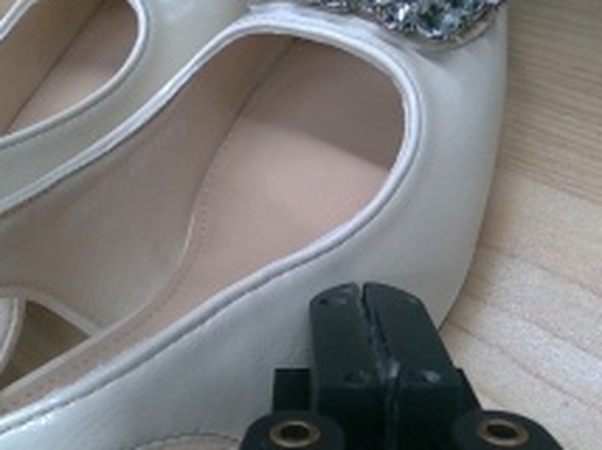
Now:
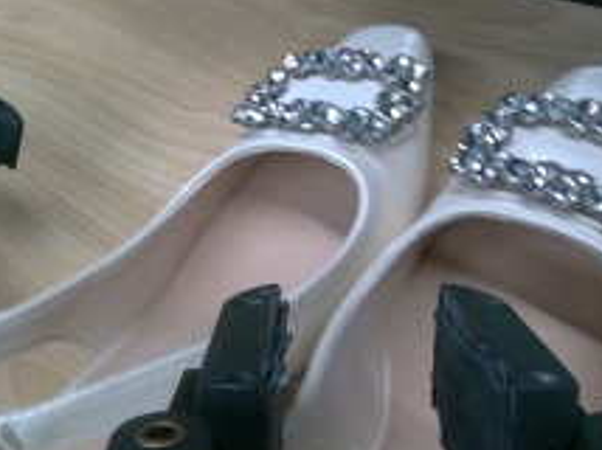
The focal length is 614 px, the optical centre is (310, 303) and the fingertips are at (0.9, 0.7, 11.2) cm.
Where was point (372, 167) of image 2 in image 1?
out of view
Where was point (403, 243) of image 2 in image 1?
[187, 71]
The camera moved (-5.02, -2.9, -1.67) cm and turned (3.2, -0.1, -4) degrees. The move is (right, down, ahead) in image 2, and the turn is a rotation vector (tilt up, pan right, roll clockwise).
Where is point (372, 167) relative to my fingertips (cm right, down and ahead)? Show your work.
In image 1: out of view, so can't triangulate
Estimated depth ≈ 16.7 cm
Right of the camera = (x - centre x) × depth / focal length = (372 - 310) × 16.7 / 614 = 1.7 cm
Down from the camera = (y - centre y) × depth / focal length = (167 - 303) × 16.7 / 614 = -3.7 cm
From the fingertips = (right, down, depth) - fingertips = (1.7, -3.7, 16.7) - (0.9, 0.7, 11.2) = (0.8, -4.4, 5.5) cm
Between the fingers? no
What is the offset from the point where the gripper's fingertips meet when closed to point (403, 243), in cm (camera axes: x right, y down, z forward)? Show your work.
In image 1: (187, 71)
Lens distortion: small
Without the rotation = (187, 71) rotated by (-3.2, 0.1, 4) degrees = (205, 102)
Shift in x = 205 - 403 = -198 px
Pixels from centre = 205 - 310 = -105 px
Depth = (focal length × move right - pixels from centre × move ahead) / shift = (614 × (-5.02) - (-105) × (-1.67)) / (-198) = (-3082.28 - 175.35) / (-198) = -3257.63 / (-198) = 16.5 cm
Right of the camera = (x - centre x) × depth / focal length = (403 - 310) × 16.5 / 614 = 2.5 cm
Down from the camera = (y - centre y) × depth / focal length = (243 - 303) × 16.5 / 614 = -1.6 cm
From the fingertips = (right, down, depth) - fingertips = (2.5, -1.6, 16.5) - (0.9, 0.7, 11.2) = (1.6, -2.3, 5.3) cm
Between the fingers? no
